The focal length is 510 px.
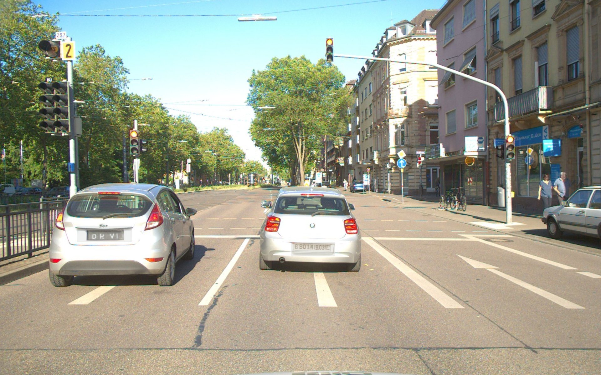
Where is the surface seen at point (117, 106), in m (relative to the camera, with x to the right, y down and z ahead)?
(-23.73, -9.47, 63.97)

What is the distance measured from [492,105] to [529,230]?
14.1 meters

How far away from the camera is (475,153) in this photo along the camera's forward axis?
2892 centimetres

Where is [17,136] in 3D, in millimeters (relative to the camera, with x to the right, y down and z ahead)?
(-25462, -4101, 44791)

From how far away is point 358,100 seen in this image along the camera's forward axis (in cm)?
7841

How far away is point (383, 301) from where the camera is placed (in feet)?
21.7

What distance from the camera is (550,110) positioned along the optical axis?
71.2 feet

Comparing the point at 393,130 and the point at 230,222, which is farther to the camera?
the point at 393,130

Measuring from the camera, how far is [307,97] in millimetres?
67116

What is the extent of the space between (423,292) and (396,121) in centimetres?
4690

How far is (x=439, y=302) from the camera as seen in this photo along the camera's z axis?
22.2ft

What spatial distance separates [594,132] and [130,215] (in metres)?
18.3

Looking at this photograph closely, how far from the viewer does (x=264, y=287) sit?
7.38 metres

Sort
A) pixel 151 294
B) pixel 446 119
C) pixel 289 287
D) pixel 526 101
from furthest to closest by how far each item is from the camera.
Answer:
1. pixel 446 119
2. pixel 526 101
3. pixel 289 287
4. pixel 151 294

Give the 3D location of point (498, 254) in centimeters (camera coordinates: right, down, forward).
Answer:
(421, 147, 1102)

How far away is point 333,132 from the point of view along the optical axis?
69214 mm

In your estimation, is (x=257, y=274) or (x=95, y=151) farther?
(x=95, y=151)

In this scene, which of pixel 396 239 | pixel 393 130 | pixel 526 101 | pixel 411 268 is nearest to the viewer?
pixel 411 268

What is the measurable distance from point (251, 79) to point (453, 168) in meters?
39.9

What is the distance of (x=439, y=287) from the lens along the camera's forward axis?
7.61 meters

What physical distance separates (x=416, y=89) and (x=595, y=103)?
34.4m

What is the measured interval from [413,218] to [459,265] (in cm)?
1177

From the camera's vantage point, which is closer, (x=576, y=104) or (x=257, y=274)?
(x=257, y=274)
